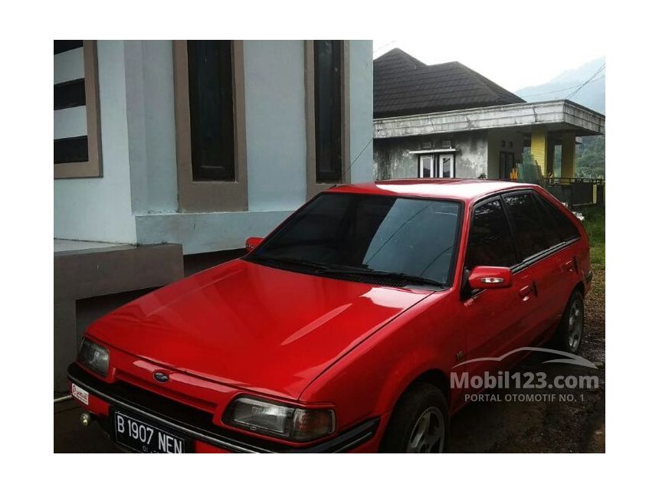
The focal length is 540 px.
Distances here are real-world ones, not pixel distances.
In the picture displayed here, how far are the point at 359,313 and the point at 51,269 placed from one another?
58.7 inches

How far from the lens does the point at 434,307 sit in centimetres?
241

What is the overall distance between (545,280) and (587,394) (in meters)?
0.76

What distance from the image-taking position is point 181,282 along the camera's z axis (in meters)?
2.88

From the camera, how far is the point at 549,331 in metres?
3.63

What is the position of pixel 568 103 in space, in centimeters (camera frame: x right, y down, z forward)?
(184, -111, 418)

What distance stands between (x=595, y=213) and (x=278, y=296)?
2253 mm

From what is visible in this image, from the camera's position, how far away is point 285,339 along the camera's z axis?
210 centimetres

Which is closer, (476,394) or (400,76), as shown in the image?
(476,394)

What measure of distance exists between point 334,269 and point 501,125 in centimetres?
634

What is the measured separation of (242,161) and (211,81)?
735 millimetres

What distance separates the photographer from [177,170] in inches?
173

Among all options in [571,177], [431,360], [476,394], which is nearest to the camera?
[431,360]

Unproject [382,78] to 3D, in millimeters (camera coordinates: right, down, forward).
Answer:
(1251, -3960, 12750)

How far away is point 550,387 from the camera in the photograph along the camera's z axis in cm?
361

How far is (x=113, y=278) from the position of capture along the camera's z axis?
367cm

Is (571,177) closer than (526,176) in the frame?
Yes

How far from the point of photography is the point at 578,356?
4.11 m

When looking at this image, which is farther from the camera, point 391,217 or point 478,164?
point 478,164

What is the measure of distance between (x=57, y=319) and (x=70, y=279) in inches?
10.0

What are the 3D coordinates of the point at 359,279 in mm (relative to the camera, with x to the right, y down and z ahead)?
(148, 162, 2662)

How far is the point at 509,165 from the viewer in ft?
20.2

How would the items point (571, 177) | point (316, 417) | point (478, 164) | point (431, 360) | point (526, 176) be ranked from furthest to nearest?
point (478, 164) → point (526, 176) → point (571, 177) → point (431, 360) → point (316, 417)
